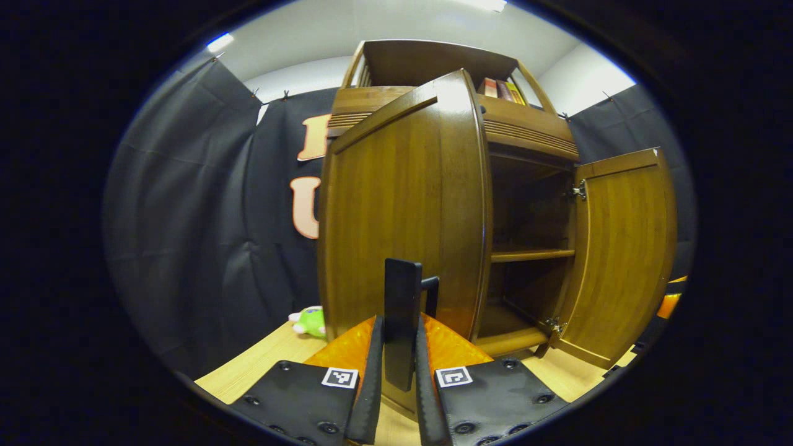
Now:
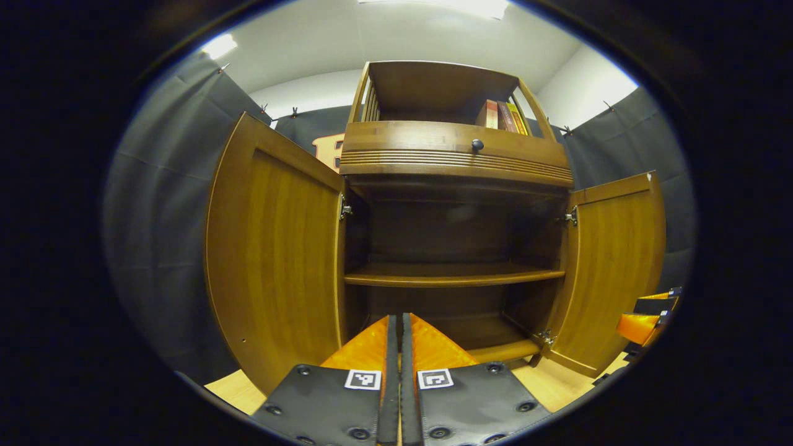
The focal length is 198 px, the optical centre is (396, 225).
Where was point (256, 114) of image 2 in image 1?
[247, 97]
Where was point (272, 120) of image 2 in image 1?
[263, 104]
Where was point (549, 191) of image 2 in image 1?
[555, 163]
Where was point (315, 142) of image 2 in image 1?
[305, 122]
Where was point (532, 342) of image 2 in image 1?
[539, 330]
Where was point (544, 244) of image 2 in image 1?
[549, 223]
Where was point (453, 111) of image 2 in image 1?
hidden
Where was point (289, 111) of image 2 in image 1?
[280, 95]
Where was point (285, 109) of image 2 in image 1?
[277, 93]
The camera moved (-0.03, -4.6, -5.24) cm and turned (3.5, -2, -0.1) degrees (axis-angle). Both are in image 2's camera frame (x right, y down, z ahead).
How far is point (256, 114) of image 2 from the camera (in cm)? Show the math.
Match in image 1: (247, 97)
Lens distortion: too large to triangulate
Depth ≈ 77.3 cm
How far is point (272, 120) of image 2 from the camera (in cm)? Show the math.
Match in image 1: (263, 104)
Lens distortion: too large to triangulate
Depth ≈ 101.0 cm
